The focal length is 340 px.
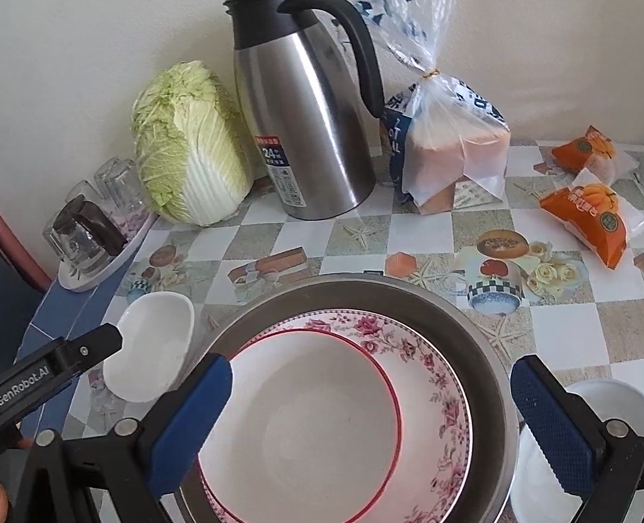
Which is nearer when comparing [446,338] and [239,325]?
[446,338]

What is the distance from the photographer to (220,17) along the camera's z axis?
13.80 inches

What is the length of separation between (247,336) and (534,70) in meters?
0.446

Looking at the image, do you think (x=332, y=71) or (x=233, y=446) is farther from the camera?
(x=332, y=71)

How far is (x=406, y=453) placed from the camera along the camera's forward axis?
0.607 feet

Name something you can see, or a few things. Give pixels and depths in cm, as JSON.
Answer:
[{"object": "steel basin", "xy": [494, 375], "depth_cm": 16.7}]

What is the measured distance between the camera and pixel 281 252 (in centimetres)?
37.7

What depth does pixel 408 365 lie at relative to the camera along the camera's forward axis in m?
0.211

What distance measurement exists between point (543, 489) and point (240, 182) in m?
0.441

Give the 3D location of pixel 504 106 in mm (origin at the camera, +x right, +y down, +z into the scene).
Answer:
(237, -209, 366)

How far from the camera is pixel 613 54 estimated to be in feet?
0.809

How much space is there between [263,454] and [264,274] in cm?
20.0

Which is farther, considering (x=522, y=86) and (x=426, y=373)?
(x=522, y=86)

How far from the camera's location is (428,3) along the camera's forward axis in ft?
0.669

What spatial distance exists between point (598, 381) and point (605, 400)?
18mm

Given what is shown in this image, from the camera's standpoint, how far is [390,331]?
8.61 inches

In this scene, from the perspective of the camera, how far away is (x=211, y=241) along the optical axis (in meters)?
0.428

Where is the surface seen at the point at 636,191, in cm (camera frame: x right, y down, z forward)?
(38.5, -8.8, 27.3)
